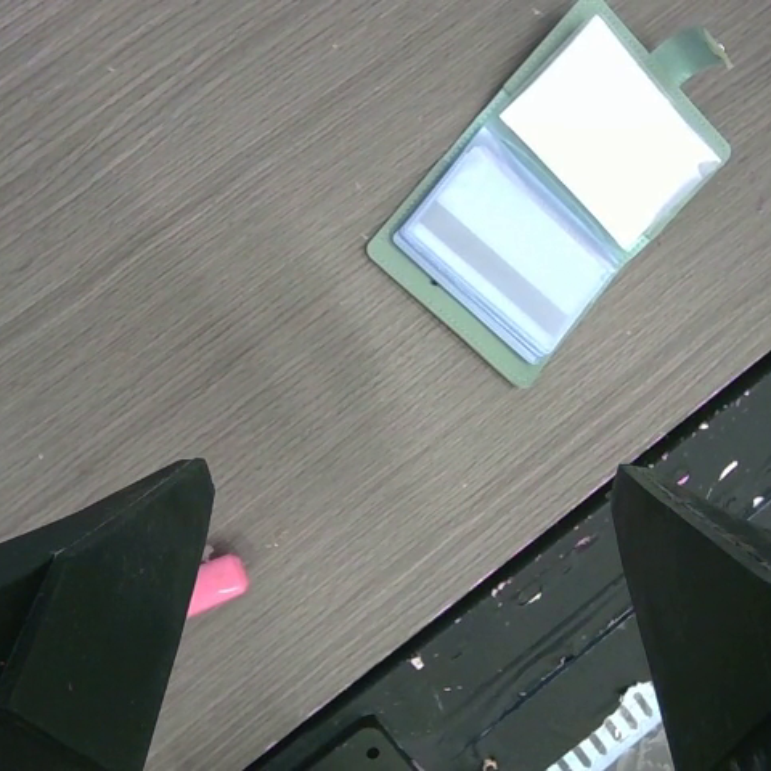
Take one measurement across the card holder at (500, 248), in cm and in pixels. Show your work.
Actual size ≈ 10.3 cm
Edge pixels: (489, 104), (648, 242)
Size in pixels = √((648 − 489)² + (242 − 104)²) = 211 px
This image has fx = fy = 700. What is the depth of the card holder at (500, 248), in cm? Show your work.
Distance = focal length × actual size ÷ size in pixels = 700 × 10.3 ÷ 211 = 34.2 cm
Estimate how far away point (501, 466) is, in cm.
35.1
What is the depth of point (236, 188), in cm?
30.9
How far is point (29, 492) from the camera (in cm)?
30.4
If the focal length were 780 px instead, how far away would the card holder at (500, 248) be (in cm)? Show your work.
Distance = focal length × actual size ÷ size in pixels = 780 × 10.3 ÷ 211 = 38.1 cm
